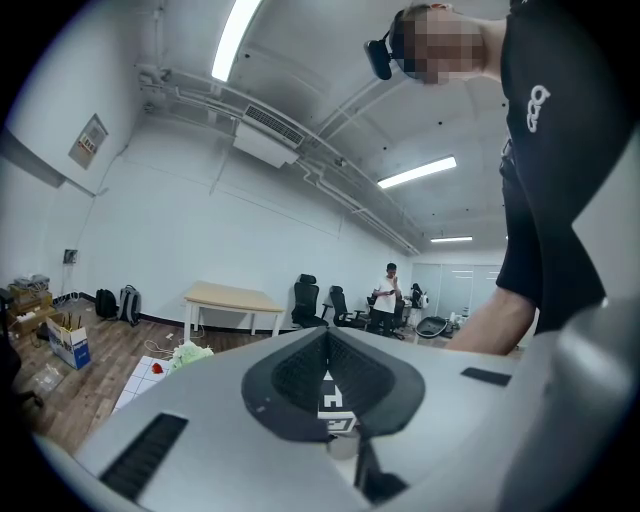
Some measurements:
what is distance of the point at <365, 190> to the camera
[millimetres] Approximately 3588 mm.
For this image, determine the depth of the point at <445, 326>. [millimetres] It's about 1385 mm away.
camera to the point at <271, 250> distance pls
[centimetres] That's 252.8 cm.
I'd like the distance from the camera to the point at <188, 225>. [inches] Approximately 68.3 in.
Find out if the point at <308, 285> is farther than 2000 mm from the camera Yep.
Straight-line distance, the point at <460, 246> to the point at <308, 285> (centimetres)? I'd say 534.9 cm.
